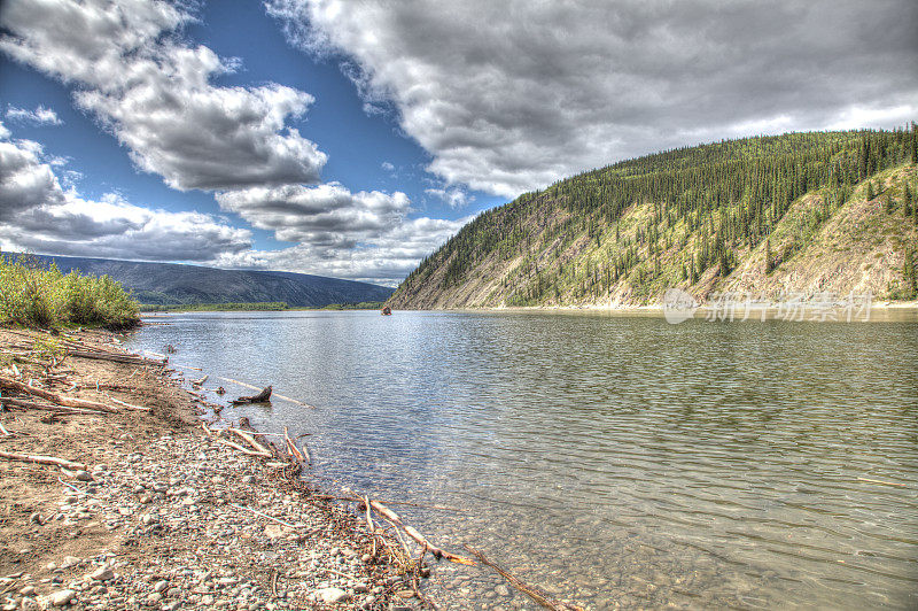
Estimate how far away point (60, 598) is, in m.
5.52
